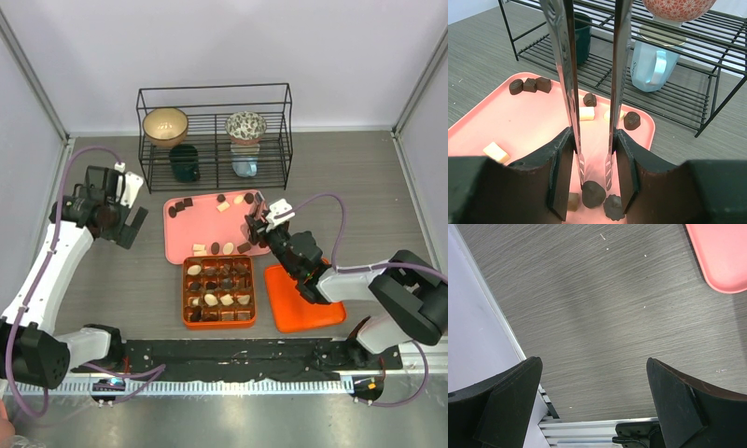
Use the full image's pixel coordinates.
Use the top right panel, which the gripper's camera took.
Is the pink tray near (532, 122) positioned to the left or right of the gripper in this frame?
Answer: left
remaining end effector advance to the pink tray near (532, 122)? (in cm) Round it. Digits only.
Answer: 11
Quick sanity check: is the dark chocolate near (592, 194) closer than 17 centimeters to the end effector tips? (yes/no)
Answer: Yes.
